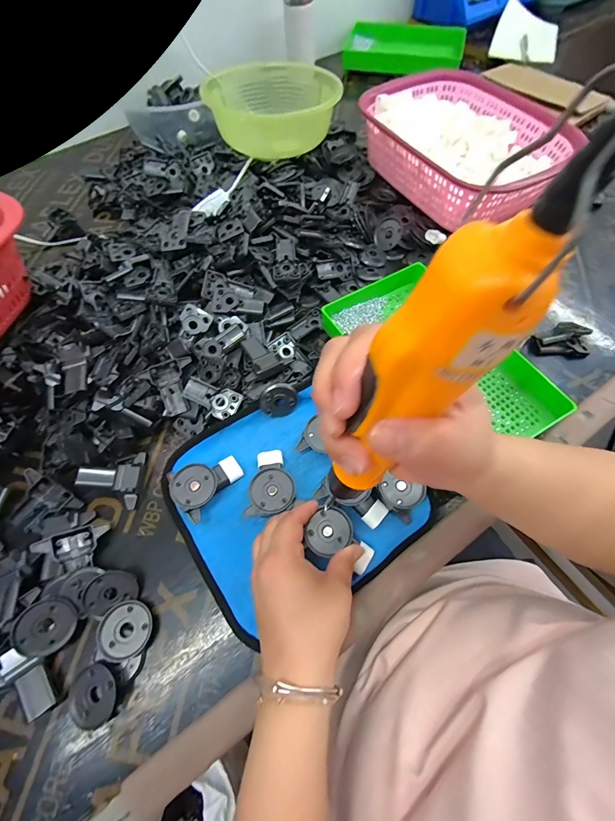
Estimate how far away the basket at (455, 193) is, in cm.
53.1
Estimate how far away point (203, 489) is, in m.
0.33
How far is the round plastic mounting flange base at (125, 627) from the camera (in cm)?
29.4
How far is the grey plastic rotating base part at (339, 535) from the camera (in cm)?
30.8
